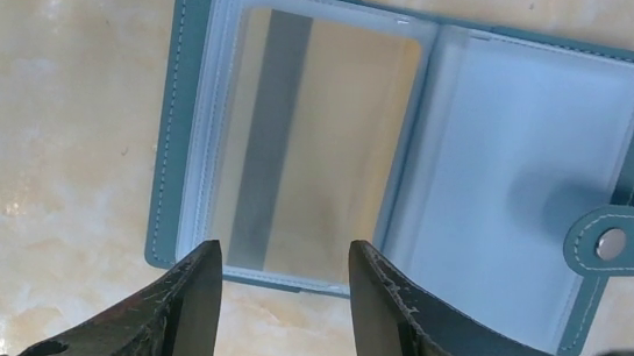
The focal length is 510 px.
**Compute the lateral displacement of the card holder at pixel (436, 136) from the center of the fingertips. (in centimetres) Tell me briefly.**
That's 5.0 cm to the right.

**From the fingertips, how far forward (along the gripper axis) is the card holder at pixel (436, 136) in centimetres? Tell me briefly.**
It's 3.7 cm.

